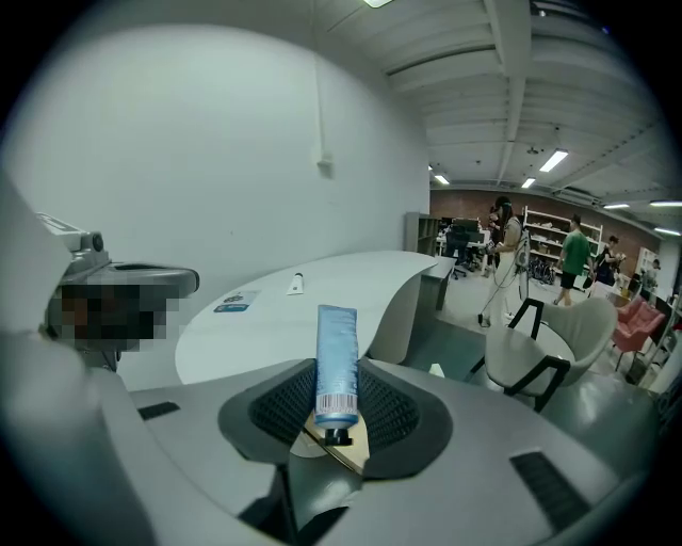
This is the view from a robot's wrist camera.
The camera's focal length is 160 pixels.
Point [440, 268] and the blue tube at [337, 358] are 197.1 cm apart.
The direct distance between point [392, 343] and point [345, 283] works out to 64.1 cm.
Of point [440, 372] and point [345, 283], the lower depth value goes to point [440, 372].
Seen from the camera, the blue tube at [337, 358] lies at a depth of 10.7 cm.
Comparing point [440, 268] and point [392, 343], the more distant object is point [440, 268].
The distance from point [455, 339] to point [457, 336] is 5.7 cm.
